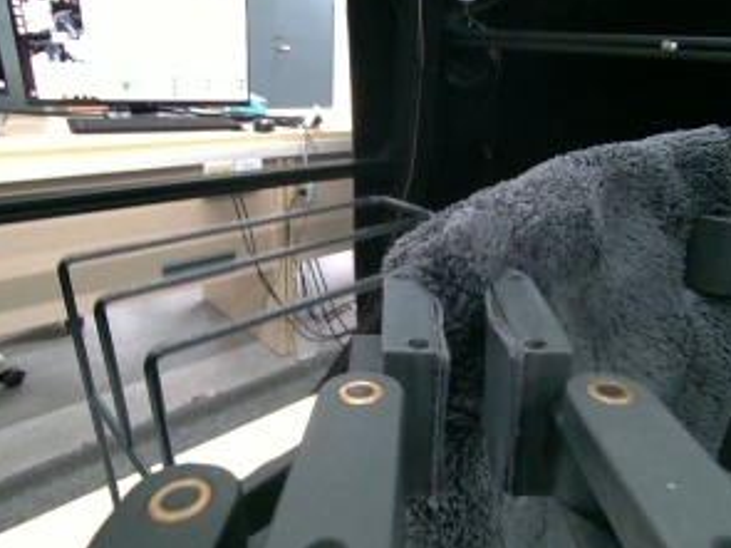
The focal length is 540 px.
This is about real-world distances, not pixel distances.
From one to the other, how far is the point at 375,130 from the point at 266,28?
3964mm

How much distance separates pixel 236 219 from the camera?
1.577 metres

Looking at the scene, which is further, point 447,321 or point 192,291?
point 192,291

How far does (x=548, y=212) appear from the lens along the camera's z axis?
12.9cm

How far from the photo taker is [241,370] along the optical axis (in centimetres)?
174.4

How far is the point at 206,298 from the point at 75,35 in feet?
3.406

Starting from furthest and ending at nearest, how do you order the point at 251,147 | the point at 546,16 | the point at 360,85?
the point at 251,147 → the point at 360,85 → the point at 546,16

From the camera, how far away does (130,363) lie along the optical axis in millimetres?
1766

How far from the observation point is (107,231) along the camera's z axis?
137.1cm

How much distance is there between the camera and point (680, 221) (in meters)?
0.159

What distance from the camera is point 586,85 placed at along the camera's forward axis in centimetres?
118.6

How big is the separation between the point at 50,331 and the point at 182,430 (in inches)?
30.90

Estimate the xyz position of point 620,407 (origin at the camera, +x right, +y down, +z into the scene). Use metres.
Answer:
(0.033, 0.017, 0.066)

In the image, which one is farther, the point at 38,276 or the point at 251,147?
the point at 251,147

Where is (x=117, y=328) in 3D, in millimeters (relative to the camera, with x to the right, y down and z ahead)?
(-883, 196, 1977)

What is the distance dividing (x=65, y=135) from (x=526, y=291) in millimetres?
1509

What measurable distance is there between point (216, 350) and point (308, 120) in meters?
0.831

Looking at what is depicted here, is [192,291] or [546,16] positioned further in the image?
[192,291]

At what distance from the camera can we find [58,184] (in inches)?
48.63

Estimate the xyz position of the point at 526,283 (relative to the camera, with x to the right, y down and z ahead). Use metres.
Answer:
(0.032, 0.002, 0.106)

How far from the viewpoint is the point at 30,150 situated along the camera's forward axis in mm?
1206

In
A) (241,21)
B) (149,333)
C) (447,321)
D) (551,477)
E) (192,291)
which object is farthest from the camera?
(192,291)

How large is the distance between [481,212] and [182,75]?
1740mm
